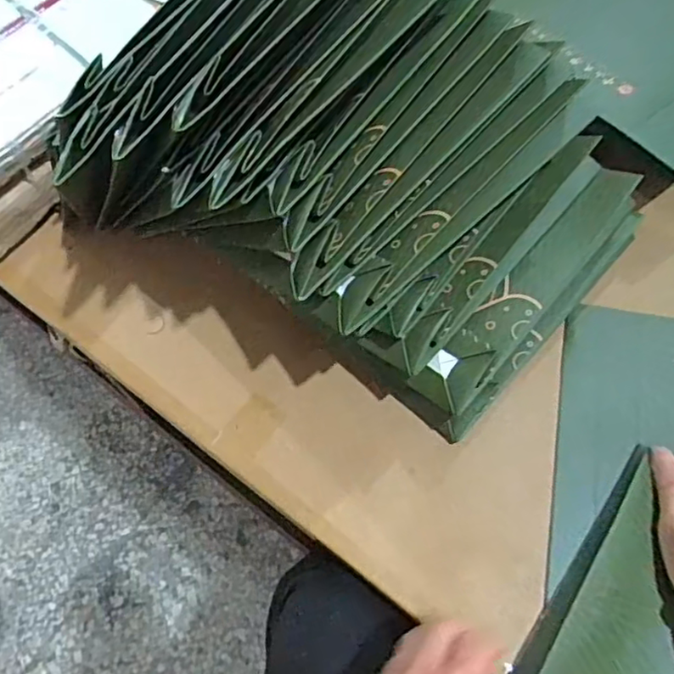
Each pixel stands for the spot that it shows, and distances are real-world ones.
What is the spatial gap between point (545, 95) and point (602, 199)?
0.360ft

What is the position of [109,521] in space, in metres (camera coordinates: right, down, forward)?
(-0.447, 0.360, 1.204)

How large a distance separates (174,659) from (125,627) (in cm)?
10.8

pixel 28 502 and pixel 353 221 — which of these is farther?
pixel 28 502

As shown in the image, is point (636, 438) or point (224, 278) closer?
point (636, 438)

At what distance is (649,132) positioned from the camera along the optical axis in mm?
548

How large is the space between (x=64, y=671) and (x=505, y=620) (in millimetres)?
975

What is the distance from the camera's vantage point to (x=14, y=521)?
1217mm

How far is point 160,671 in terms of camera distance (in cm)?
109.4

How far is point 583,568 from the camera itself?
17.84 inches

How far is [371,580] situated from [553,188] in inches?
13.10

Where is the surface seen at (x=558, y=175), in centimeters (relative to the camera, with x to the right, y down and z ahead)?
(17.4, -12.9, 49.1)

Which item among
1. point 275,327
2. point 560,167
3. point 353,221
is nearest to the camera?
point 353,221

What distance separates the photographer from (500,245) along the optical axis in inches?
19.35

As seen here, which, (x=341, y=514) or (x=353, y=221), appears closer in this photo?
(x=353, y=221)

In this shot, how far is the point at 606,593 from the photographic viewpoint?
44.2cm

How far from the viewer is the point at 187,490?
1.22m

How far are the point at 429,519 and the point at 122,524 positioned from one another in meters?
0.90

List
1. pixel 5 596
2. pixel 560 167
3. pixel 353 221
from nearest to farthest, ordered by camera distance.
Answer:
pixel 353 221
pixel 560 167
pixel 5 596

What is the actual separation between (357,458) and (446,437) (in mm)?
74

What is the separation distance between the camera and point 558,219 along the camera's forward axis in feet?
1.67

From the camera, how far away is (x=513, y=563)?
46.7 centimetres

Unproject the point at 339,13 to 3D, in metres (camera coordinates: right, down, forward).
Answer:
(0.002, -0.239, 0.440)
